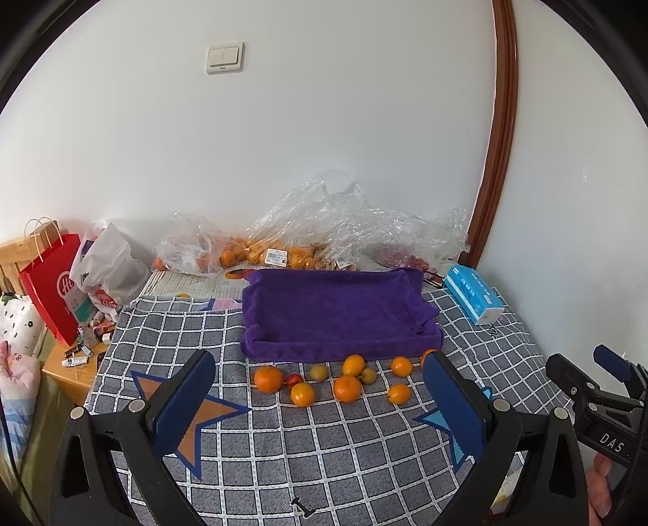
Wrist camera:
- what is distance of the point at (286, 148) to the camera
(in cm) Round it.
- Roughly 53 cm from the viewpoint.
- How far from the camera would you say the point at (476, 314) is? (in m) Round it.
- About 0.46 m from the camera.
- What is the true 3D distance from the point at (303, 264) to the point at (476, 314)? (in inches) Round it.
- Estimated: 16 in.
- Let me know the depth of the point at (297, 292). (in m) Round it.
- It's roughly 0.51 m from the lens.
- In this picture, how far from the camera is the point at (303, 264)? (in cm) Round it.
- Looks like 58 cm.
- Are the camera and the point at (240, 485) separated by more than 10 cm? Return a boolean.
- true
